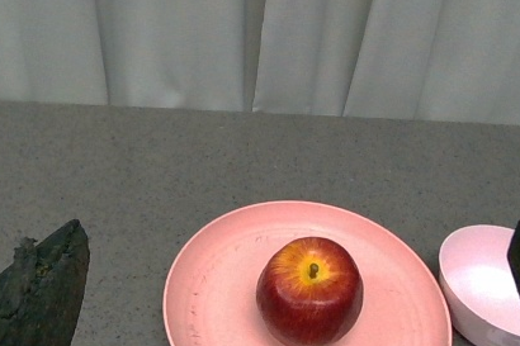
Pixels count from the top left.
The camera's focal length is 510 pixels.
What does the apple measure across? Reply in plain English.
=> My estimate is 0.078 meters.
